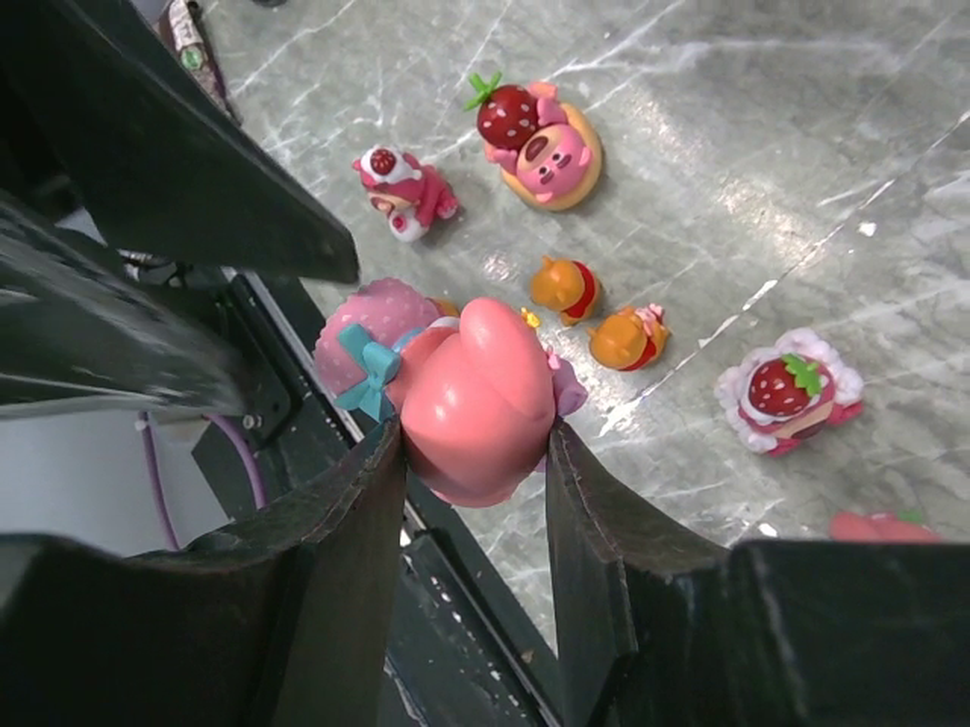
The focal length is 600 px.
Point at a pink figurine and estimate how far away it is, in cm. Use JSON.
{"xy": [790, 390], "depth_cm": 21.0}
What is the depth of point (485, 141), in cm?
30.2
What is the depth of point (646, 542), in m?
0.074
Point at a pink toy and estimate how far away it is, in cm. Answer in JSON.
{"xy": [466, 379], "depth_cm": 12.8}
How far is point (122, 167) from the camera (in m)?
0.134
